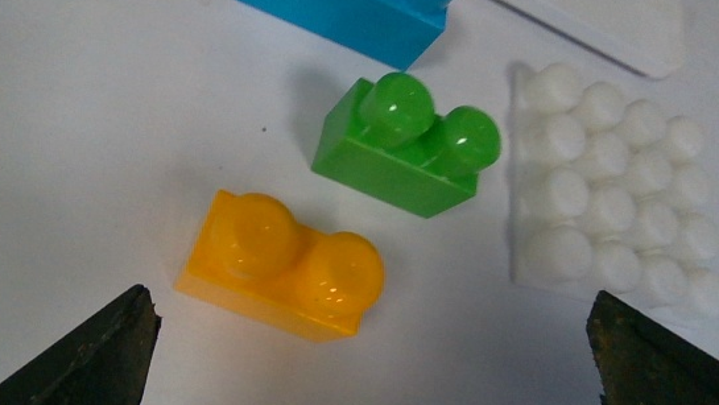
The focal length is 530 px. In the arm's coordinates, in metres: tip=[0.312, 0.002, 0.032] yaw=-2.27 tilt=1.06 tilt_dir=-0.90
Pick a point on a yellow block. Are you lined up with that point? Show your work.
Yellow block: at (286, 267)
Going straight down, the gripper lands at: (231, 396)
Offset right in the picture ≈ 0.003 m
Offset up in the picture ≈ 0.032 m
Picture right, in the arm's axes = (cos(yaw), sin(yaw)) = (cos(-2.27), sin(-2.27)) = (-0.644, -0.765)
Picture up, in the arm's axes = (-sin(yaw), cos(yaw)) = (0.765, -0.644)
Move = offset right · picture right + offset up · picture up = 0.003 · (-0.644, -0.765) + 0.032 · (0.765, -0.644) = (0.023, -0.023) m
Goal = tip + move = (0.312, 0.002) + (0.023, -0.023) = (0.335, -0.021) m
Distance to move = √(0.023² + (-0.023)²) = 0.033 m
Lined up (within 0.02 m)? 0.033 ≥ 0.02, so no
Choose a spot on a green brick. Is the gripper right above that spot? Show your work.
Green brick: at (405, 148)
Going straight down, the gripper lands at: (231, 396)
Offset right in the picture ≈ 0.051 m
Offset up in the picture ≈ 0.092 m
Picture right, in the arm's axes = (cos(yaw), sin(yaw)) = (cos(-2.27), sin(-2.27)) = (-0.644, -0.765)
Picture up, in the arm's axes = (-sin(yaw), cos(yaw)) = (0.765, -0.644)
Move = offset right · picture right + offset up · picture up = 0.051 · (-0.644, -0.765) + 0.092 · (0.765, -0.644) = (0.038, -0.098) m
Goal = tip + move = (0.312, 0.002) + (0.038, -0.098) = (0.350, -0.096) m
Distance to move = √(0.038² + (-0.098)²) = 0.105 m
Lined up (within 0.02 m)? 0.105 ≥ 0.02, so no
